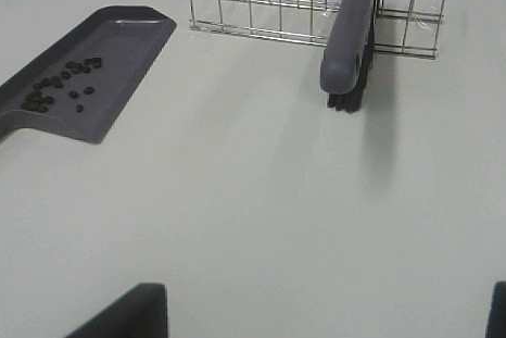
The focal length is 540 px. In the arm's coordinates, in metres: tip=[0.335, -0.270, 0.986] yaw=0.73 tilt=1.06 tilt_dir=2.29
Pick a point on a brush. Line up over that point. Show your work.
Brush: pixel (349, 29)
Where the gripper would land: below the picture
Gap right in the picture ≈ 0.027 m
Gap up in the picture ≈ 0.327 m
Picture right, in the arm's axes = (cos(yaw), sin(yaw)) = (cos(0.73), sin(0.73)) = (0.745, 0.667)
Picture up, in the arm's axes = (-sin(yaw), cos(yaw)) = (-0.667, 0.745)
Move = gap right × picture right + gap up × picture up = 0.027 × (0.745, 0.667) + 0.327 × (-0.667, 0.745) = (-0.198, 0.262) m
Goal = tip + move = (0.335, -0.270) + (-0.198, 0.262) = (0.137, -0.008) m
Distance to move = √((-0.198)² + 0.262²) = 0.328 m
Lined up before moving (within 0.02 m)? 0.328 ≥ 0.02, so no
